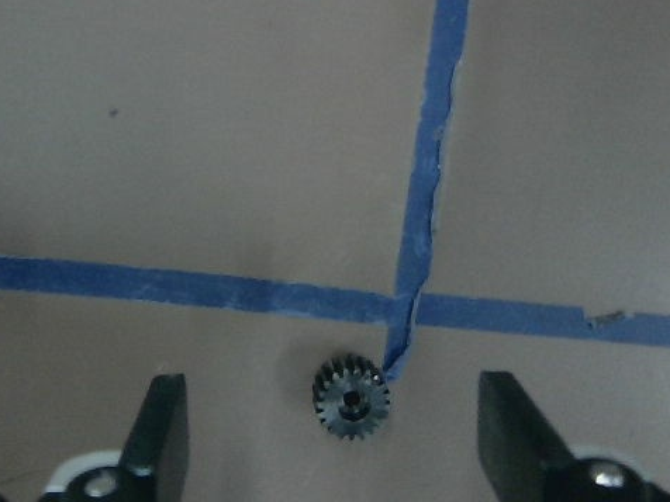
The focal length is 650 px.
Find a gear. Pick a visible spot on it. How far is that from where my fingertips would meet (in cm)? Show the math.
Where the fingertips would meet: at (330, 401), depth ≈ 16.0 cm
Gear: at (349, 385), depth ≈ 19.1 cm
Ahead = object depth - fingertip depth = 19.1 - 16.0 = 3.1 cm
Right of the fingertips ≈ 0.8 cm
Down from the fingertips ≈ 0.7 cm
Total distance = √(ahead² + right² + down²) = √(3.1² + 0.8² + 0.7²) = 3.3 cm
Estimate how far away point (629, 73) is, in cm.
19.6
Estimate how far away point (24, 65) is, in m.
0.184
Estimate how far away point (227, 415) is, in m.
0.197
